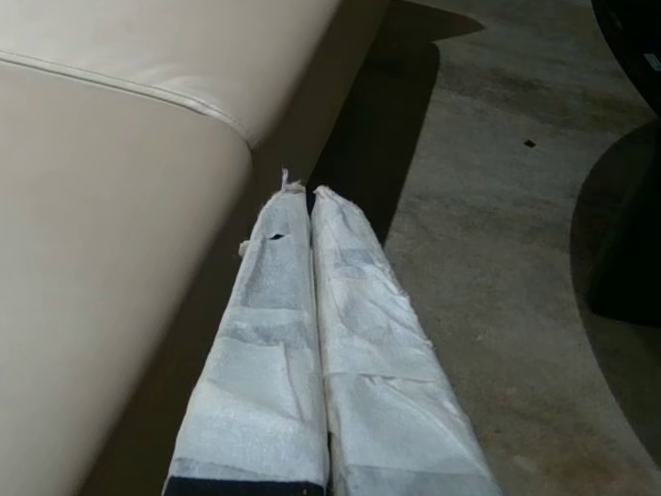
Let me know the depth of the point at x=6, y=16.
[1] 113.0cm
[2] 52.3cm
[2]

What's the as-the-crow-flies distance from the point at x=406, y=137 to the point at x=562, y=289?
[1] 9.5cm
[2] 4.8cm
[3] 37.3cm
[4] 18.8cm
[3]

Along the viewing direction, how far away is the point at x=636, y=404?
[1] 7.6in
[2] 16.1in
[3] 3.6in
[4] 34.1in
[4]

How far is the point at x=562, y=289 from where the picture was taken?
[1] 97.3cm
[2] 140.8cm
[1]

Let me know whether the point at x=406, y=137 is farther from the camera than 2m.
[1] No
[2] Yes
[1]

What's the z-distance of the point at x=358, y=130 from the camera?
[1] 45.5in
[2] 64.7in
[1]

